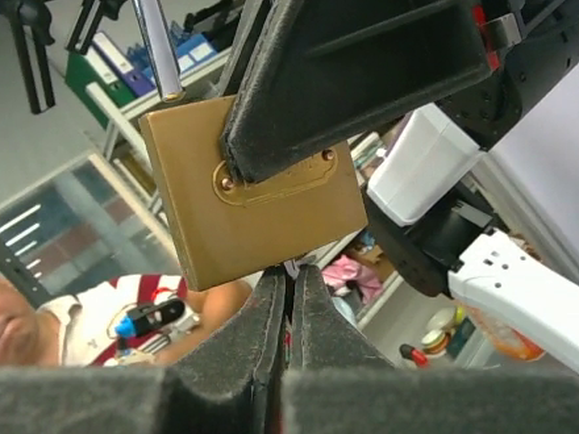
Question: What's the distance to the spot at pixel (223, 17) from the camera position? Use inches. Answer in a sentence.
Answer: The distance between the lens and the spot at pixel (223, 17) is 96.0 inches.

Question: Find the distance between the spot at pixel (574, 271) and the camera. Use inches. Answer in a sentence.
Answer: In camera coordinates, the spot at pixel (574, 271) has a depth of 26.9 inches.

Question: Depth comparison between the spot at pixel (487, 317) and the spot at pixel (433, 353): which is farther? Answer in a sentence.
Answer: Between the spot at pixel (487, 317) and the spot at pixel (433, 353), the more distant from the lens is the spot at pixel (433, 353).

Question: The spot at pixel (517, 307) is how far from the camera? Use inches. Answer in a sentence.
Answer: The depth of the spot at pixel (517, 307) is 16.3 inches.

Question: From where this photo was taken, how far away is the spot at pixel (470, 0)? Use inches. Answer in a sentence.
Answer: Measured from the camera, the spot at pixel (470, 0) is 5.9 inches away.

Question: In three-dimensional space, how far apart are the spot at pixel (433, 353) and the spot at pixel (470, 0)? Use inches. Answer in a sentence.
Answer: Measured point to point, the spot at pixel (433, 353) and the spot at pixel (470, 0) are 94.6 inches apart.

